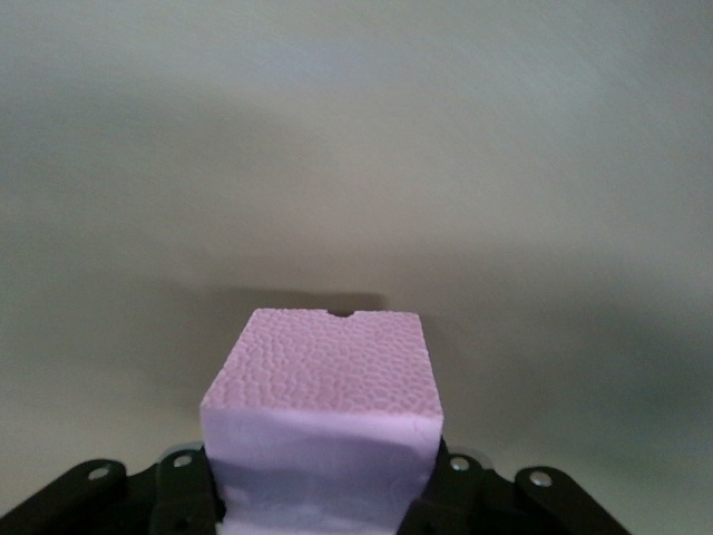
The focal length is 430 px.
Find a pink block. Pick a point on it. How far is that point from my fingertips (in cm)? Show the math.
Where the fingertips would meet: pixel (332, 435), depth ≈ 16.4 cm
Pink block: pixel (323, 415), depth ≈ 10.5 cm
Ahead = object depth - fingertip depth = 10.5 - 16.4 = -5.9 cm
Right of the fingertips ≈ 0.1 cm
Down from the fingertips ≈ -2.7 cm
Total distance = √(ahead² + right² + down²) = √((-5.9)² + 0.1² + (-2.7)²) = 6.5 cm
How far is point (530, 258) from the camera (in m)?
0.169
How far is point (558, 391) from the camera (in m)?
0.190
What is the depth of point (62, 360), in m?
0.192
